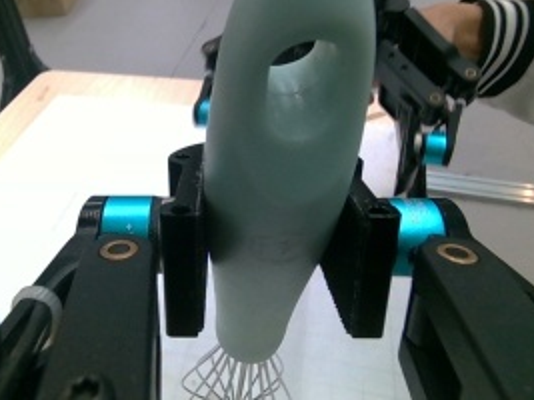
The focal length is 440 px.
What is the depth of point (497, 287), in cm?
6.2
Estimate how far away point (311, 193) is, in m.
0.08
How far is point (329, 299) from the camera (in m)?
0.39
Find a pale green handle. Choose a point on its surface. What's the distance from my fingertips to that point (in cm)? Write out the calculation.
Where the fingertips would meet: pixel (255, 188), depth ≈ 11.4 cm
Pale green handle: pixel (287, 111), depth ≈ 7.6 cm
Forward = object depth − fingertip depth = 7.6 − 11.4 = -3.8 cm
Right of the fingertips ≈ 0.3 cm
Down from the fingertips ≈ -1.6 cm
Straight-line distance = √(forward² + right² + down²) = √((-3.8)² + 0.3² + (-1.6)²) = 4.1 cm
